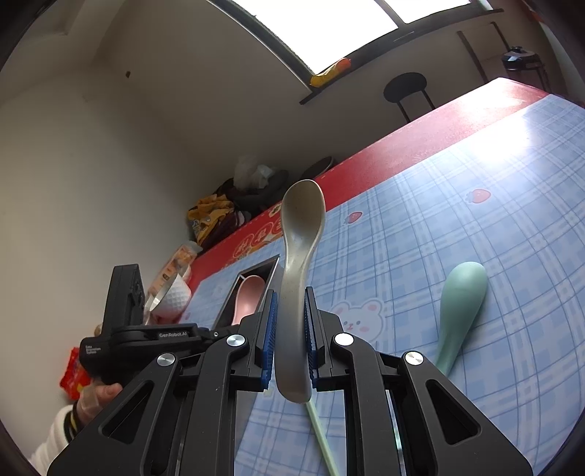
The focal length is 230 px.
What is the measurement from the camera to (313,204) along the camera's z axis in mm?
152

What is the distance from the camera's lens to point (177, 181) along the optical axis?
1196 mm

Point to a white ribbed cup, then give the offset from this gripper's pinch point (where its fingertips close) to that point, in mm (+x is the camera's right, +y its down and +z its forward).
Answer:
[175, 296], offset (-307, 107, 416)

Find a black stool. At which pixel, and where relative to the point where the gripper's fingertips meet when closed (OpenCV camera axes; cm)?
(405, 87), offset (55.8, -77.7, 65.2)

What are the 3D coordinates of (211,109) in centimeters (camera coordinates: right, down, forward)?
(-47.2, -81.5, 114.8)

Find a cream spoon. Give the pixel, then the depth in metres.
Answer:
[302, 235], 0.144 metres

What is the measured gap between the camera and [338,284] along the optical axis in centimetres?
24.4

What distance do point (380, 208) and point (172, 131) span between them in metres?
1.52

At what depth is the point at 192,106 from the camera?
1148 mm

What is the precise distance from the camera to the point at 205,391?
0.05 m

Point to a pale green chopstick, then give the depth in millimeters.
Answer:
[322,435], 123 millimeters

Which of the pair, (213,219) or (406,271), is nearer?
(406,271)

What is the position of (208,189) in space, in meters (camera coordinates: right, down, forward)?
(-0.515, -0.340, 1.358)

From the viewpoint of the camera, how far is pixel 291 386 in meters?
0.09

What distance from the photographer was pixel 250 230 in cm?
63.5

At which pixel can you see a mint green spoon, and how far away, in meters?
(463, 307), 0.112 meters

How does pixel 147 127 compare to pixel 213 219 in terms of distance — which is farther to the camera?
pixel 147 127

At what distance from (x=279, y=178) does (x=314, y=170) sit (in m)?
0.19

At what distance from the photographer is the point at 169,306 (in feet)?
1.74

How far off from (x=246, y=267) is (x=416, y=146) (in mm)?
406

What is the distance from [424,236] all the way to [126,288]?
0.30 m

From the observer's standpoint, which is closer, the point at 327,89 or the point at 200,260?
the point at 200,260
